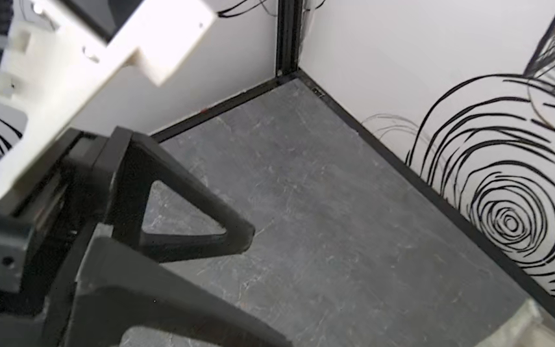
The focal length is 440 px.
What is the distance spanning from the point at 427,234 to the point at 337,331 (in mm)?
174

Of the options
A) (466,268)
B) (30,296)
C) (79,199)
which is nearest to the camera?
(30,296)

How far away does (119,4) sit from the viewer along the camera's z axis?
0.137m

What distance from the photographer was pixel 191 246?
9.26 inches

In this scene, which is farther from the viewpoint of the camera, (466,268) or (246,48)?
(246,48)

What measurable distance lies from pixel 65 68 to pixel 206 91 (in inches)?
23.17

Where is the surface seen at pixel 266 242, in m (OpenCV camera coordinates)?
(-0.014, 0.080, 0.541)

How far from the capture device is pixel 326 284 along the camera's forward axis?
0.510 metres

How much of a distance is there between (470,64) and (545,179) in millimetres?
151

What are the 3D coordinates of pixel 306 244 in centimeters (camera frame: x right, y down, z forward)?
(3.6, 8.3, 54.1)

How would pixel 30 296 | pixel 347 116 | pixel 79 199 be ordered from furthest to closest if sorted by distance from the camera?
pixel 347 116, pixel 79 199, pixel 30 296

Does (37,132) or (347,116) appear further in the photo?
(347,116)

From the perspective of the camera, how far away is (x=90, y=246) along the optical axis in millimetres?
118

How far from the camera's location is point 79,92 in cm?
14.3

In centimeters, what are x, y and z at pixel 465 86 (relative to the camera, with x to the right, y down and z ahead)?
(23.3, -10.0, 54.0)

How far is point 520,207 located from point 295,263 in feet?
0.943

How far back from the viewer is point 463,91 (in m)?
0.545

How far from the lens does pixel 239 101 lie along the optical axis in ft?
2.426

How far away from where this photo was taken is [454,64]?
542 mm

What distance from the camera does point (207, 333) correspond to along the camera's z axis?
134mm

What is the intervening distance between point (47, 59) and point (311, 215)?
0.447m

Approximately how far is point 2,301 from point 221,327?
65mm
